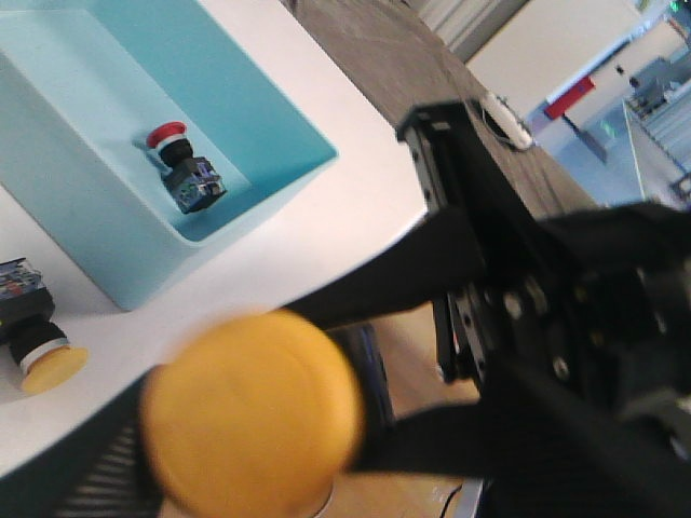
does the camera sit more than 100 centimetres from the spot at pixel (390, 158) No
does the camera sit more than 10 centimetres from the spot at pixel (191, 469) No
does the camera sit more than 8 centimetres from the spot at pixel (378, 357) Yes
